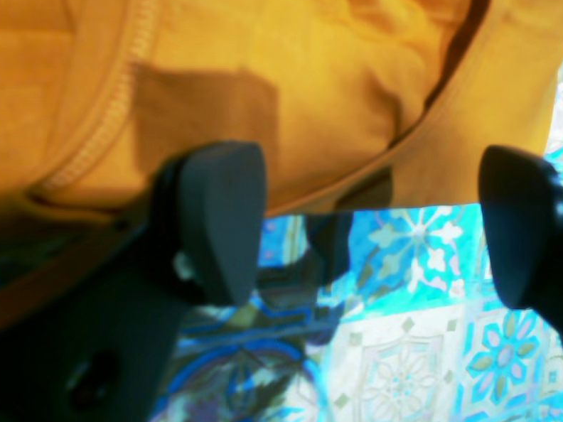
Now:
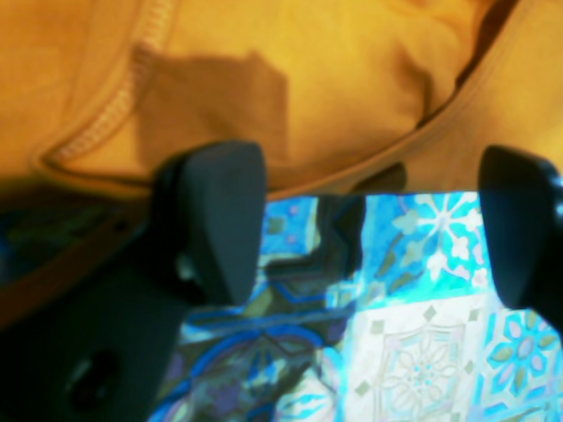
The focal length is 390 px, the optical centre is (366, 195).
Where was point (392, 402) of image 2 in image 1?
[372, 413]
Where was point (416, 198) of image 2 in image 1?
[392, 213]
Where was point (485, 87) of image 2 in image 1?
[452, 108]
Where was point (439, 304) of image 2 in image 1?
[417, 315]
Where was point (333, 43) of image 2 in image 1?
[303, 72]
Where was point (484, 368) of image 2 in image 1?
[463, 377]
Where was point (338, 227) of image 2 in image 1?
[314, 243]
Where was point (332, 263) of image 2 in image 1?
[309, 277]
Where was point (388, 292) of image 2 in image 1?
[366, 304]
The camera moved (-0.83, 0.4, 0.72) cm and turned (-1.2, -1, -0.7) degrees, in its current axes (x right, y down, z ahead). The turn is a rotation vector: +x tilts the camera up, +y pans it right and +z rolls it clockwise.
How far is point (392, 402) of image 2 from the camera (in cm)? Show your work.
Same point in image 1: (372, 413)
Lens distortion: small
Corrected for the turn = (372, 413) rotated by (1.2, 1, 0.7) degrees = (376, 403)
Parallax in x = 376 - 392 = -16 px
Pixels from centre = 376 - 366 = 10 px
Depth = (focal length * move right - pixels from centre * move ahead) / parallax = (390 * (-0.83) - 10 * 0.72) / (-16) = (-323.7 - 7.2) / (-16) = -330.9 / (-16) = 20.7 cm
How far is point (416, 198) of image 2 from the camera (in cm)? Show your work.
Same point in image 1: (392, 213)
Lens distortion: small
Corrected for the turn = (392, 213) rotated by (1.2, 1, 0.7) degrees = (399, 205)
Parallax in x = 399 - 416 = -17 px
Pixels from centre = 399 - 366 = 33 px
Depth = (focal length * move right - pixels from centre * move ahead) / parallax = (390 * (-0.83) - 33 * 0.72) / (-17) = (-323.7 - 23.76) / (-17) = -347.46 / (-17) = 20.4 cm
